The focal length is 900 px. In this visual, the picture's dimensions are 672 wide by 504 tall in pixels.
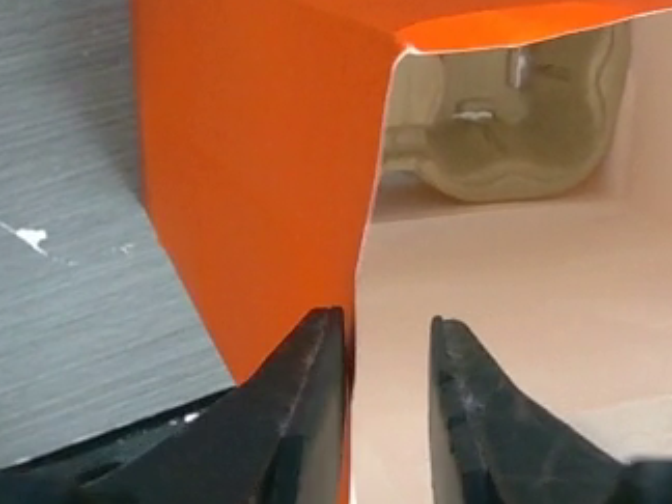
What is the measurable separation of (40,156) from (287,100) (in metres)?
0.225

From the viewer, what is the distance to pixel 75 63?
1.193ft

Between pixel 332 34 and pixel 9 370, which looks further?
pixel 9 370

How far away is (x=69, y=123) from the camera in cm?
37.1

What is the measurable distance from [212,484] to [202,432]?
1.5 cm

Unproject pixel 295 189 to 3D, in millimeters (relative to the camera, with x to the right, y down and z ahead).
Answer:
(-7, -12, 175)

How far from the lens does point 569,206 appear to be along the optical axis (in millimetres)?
426

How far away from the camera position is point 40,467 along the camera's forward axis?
417 mm

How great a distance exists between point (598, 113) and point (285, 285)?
0.279m

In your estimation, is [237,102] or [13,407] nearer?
[237,102]

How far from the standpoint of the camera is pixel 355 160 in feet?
0.469

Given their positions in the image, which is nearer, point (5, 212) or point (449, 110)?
point (5, 212)

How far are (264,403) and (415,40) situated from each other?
5.7cm

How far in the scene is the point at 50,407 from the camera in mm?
409

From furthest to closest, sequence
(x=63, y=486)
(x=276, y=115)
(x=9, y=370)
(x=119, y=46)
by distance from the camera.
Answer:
(x=9, y=370) > (x=119, y=46) > (x=276, y=115) > (x=63, y=486)

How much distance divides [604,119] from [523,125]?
4.1cm

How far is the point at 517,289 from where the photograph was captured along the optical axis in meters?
0.342

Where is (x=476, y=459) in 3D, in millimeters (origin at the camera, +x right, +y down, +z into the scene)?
(13, 19, 84)

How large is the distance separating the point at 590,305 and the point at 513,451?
248 millimetres

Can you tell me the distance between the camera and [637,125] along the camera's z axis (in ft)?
1.350

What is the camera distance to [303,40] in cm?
16.4

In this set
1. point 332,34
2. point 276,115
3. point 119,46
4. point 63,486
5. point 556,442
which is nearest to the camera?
point 63,486

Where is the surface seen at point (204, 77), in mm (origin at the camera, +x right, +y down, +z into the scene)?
(-35, -47, 245)
